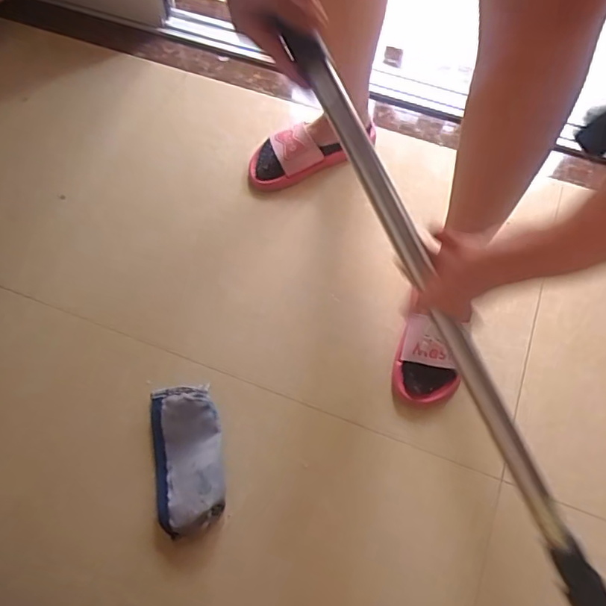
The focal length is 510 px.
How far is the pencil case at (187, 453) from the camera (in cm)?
73.0
